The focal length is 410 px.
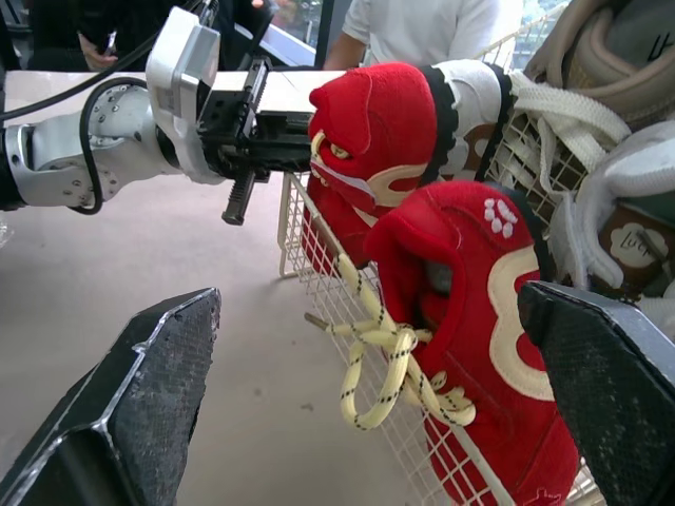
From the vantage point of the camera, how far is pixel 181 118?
252 millimetres

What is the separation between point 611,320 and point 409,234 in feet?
0.273

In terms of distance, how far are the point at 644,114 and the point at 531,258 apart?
0.401 ft

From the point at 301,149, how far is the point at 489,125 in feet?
0.387

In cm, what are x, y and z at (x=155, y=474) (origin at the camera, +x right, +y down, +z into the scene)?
(-2.9, 3.6, 6.6)

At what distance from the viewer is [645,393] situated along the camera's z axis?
0.206 feet

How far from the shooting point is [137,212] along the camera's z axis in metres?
0.388

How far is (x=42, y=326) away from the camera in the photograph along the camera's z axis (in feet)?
0.943

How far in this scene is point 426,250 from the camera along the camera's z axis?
0.149m

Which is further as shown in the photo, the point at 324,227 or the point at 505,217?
the point at 324,227

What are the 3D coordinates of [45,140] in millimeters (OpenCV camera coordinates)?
(-204, -80, 286)

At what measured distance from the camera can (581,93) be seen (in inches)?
8.67

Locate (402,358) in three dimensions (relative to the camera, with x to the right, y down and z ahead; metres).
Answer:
(0.023, 0.036, 0.143)

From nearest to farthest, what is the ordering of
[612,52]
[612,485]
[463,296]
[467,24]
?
[612,485] < [463,296] < [612,52] < [467,24]

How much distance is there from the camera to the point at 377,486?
0.252 meters

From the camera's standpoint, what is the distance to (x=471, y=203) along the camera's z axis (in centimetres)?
15.0

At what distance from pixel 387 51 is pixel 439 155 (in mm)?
947

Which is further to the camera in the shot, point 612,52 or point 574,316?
point 612,52

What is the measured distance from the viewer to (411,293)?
0.552 feet

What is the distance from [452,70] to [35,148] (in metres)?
0.285

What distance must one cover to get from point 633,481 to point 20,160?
13.90 inches

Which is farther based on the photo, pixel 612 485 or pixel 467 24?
pixel 467 24

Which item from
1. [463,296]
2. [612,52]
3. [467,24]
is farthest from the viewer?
[467,24]
